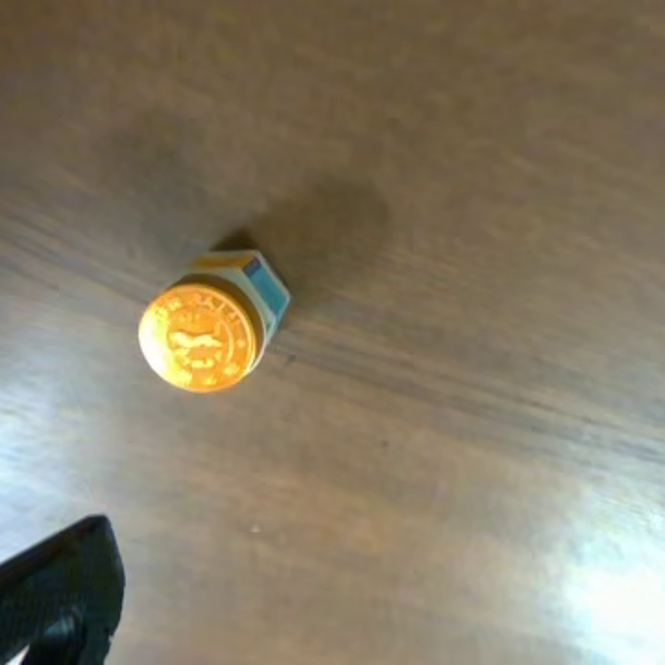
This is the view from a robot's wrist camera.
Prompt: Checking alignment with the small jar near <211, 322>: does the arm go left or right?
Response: left

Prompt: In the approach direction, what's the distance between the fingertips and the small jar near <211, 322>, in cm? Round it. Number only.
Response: 11

